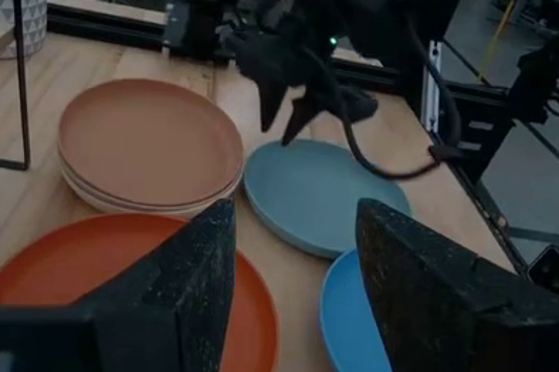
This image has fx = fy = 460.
**Of the two upright gridlines in a rule-of-thirds overlay, which one, left or right, is more distant from the orange plate at x=80, y=254?**
Right.

**Panning which way, left or right, would carry the orange plate at x=80, y=254 out of view before it ever reaches the centre?**
Right.

